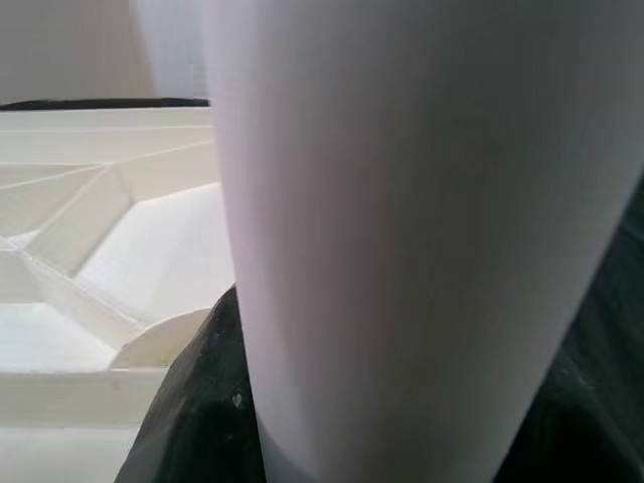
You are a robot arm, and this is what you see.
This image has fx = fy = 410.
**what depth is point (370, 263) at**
Approximately 4.9 cm.

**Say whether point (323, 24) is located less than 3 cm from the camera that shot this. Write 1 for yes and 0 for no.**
0

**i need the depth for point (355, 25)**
Approximately 3.9 cm.

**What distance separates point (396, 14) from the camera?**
Approximately 3.8 cm.

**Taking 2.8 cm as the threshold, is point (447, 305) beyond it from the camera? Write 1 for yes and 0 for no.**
1

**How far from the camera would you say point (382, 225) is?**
Approximately 4.7 cm.

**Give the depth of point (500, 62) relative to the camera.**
Approximately 4.0 cm.

